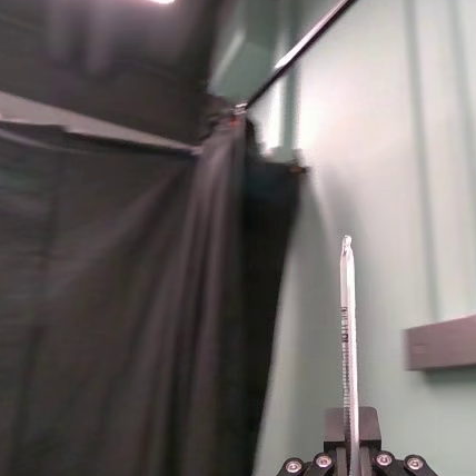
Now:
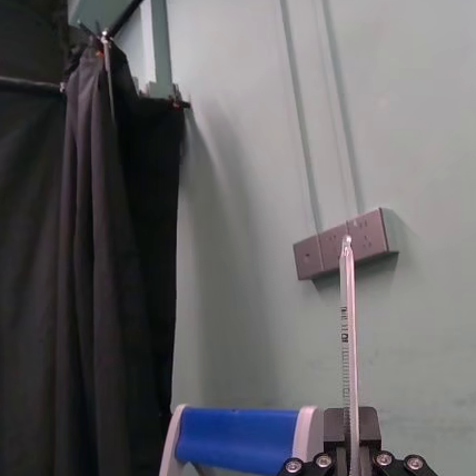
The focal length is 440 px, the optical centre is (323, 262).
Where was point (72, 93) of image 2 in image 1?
[205, 157]
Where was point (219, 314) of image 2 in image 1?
[315, 386]
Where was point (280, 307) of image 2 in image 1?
[383, 394]
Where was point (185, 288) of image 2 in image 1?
[283, 352]
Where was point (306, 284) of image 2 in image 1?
[416, 375]
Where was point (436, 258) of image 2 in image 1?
out of view
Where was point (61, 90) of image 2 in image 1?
[195, 154]
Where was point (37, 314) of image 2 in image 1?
[144, 364]
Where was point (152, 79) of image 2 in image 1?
[279, 144]
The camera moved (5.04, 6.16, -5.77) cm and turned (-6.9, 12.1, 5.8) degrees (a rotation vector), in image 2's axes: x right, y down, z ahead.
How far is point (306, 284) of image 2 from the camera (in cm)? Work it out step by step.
Same point in image 1: (416, 375)
Lens distortion: small
Corrected for the turn = (416, 375) rotated by (6.9, -12.1, -5.8) degrees = (329, 313)
Shift in y = 313 - 284 = 29 px
Pixels from centre = 313 - 262 = 51 px
Depth = (focal length * move down - pixels from centre * move ahead) / shift = (440 * 6.16 - 51 * (-5.77)) / 29 = (2710.4 - (-294.27)) / 29 = 3004.67 / 29 = 103.6 cm
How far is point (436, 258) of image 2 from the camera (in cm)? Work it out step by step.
Same point in image 1: out of view, so can't triangulate
Depth ≈ 78.2 cm
